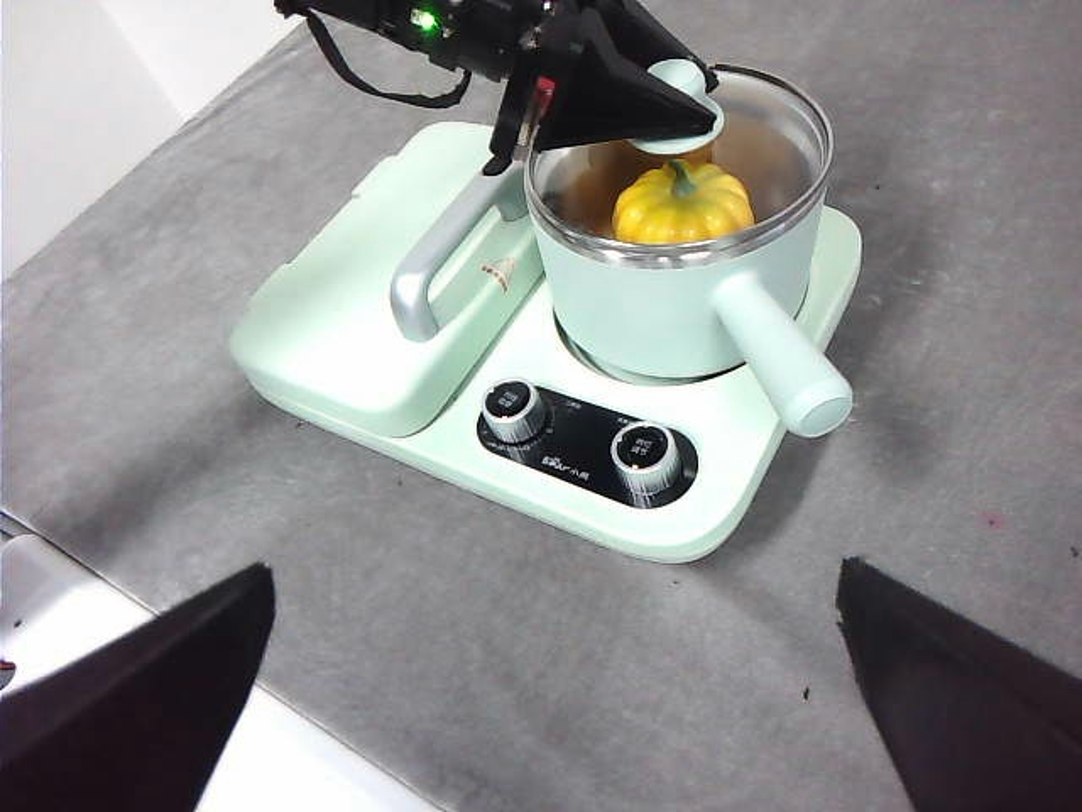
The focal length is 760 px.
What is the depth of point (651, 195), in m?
0.432
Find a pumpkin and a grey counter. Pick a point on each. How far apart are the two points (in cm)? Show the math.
Pumpkin: pixel (680, 202), depth ≈ 42.3 cm
Grey counter: pixel (947, 254), depth ≈ 50.2 cm
Difference in the image plane ≈ 18.8 cm
Depth difference = 50.2 − 42.3 = 7.9 cm
Distance = √(difference in the image plane² + depth difference²) = √(18.8² + 7.9²) = 20.4 cm
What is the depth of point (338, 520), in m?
0.501
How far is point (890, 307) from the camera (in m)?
0.489
